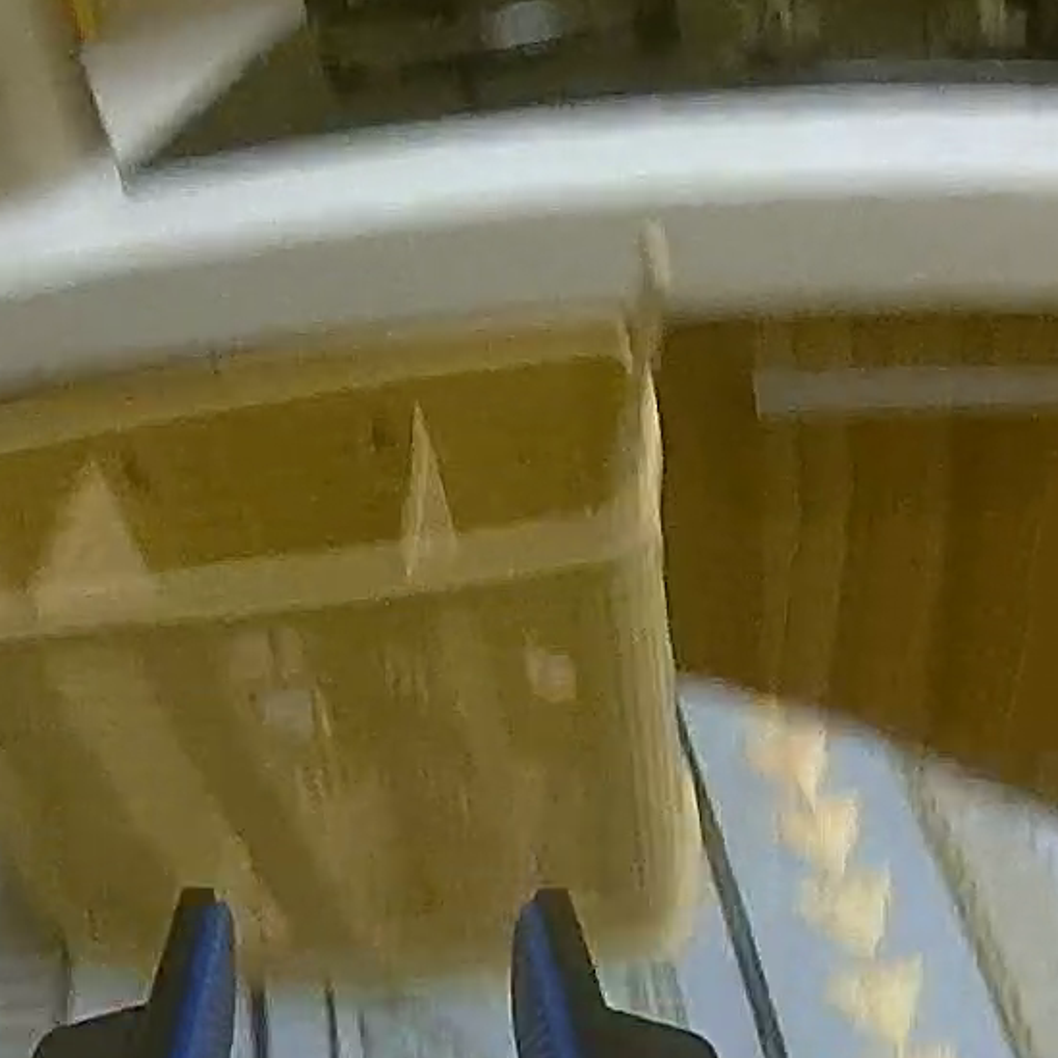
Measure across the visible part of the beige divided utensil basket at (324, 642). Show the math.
Real size ≈ 15.7 cm
Opposite edges: (215, 368), (276, 966)
Size in pixels = √((276 − 215)² + (966 − 368)²) = 601 px
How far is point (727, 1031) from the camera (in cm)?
27.7
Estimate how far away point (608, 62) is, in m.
0.509
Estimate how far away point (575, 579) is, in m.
0.207
